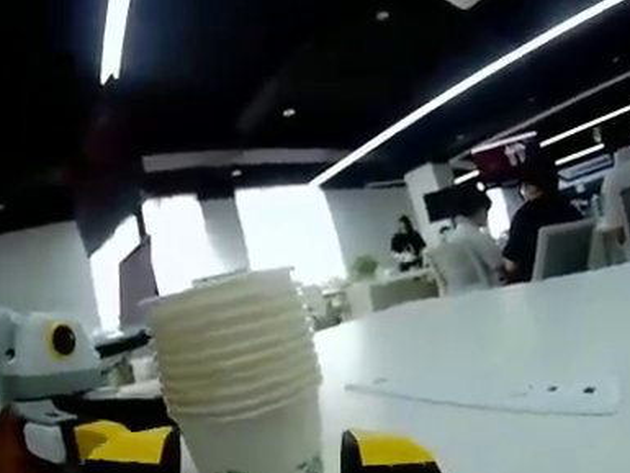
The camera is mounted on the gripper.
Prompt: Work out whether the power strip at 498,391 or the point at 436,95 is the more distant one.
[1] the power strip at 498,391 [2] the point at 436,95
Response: 2

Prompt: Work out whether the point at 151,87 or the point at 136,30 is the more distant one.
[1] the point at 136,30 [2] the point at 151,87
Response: 2

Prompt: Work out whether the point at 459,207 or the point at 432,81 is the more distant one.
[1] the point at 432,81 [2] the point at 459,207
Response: 1

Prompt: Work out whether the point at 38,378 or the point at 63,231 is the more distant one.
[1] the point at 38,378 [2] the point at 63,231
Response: 2

